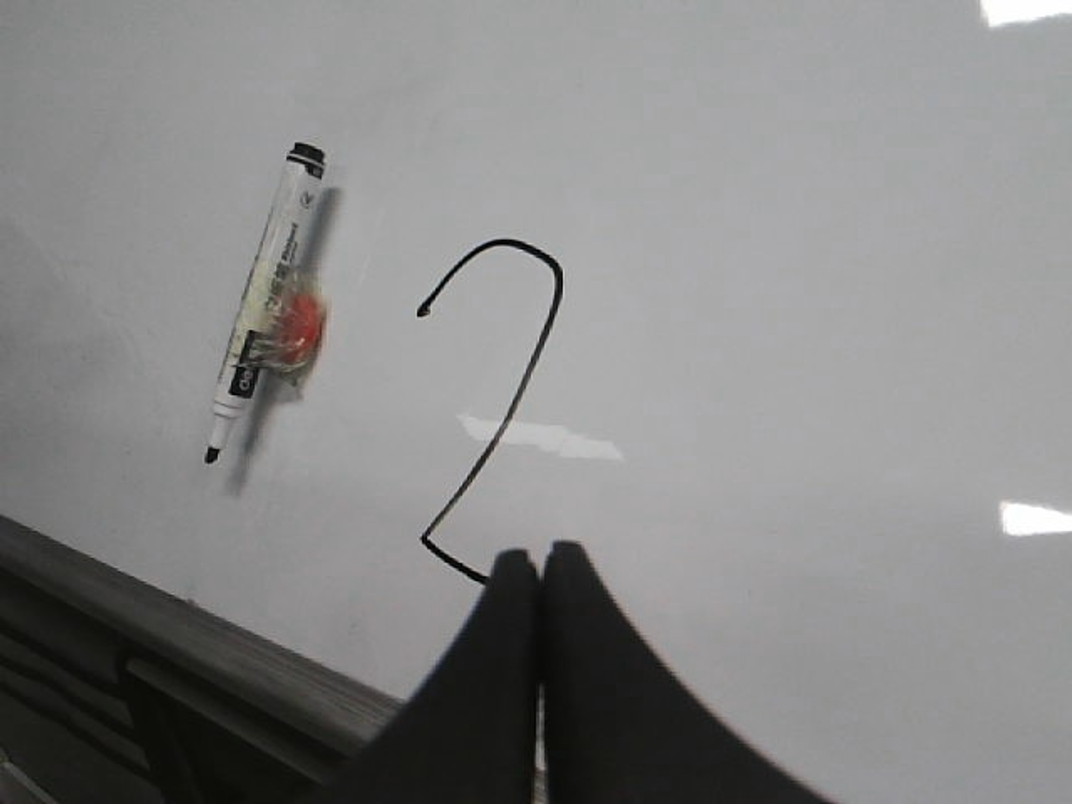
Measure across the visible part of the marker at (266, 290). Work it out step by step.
Actual size ≈ 13.9 cm
Opposite edges: (211, 461), (313, 147)
Apparent size = √((313 − 211)² + (461 − 147)²) = 330 px
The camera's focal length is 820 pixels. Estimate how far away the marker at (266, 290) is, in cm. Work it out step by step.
Distance = focal length × actual size / apparent size = 820 × 13.9 / 330 = 34.5 cm
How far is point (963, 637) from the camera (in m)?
0.209
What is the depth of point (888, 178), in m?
0.236
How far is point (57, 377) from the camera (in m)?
0.470
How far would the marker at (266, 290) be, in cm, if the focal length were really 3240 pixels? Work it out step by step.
Distance = focal length × actual size / apparent size = 3240 × 13.9 / 330 = 136.5 cm
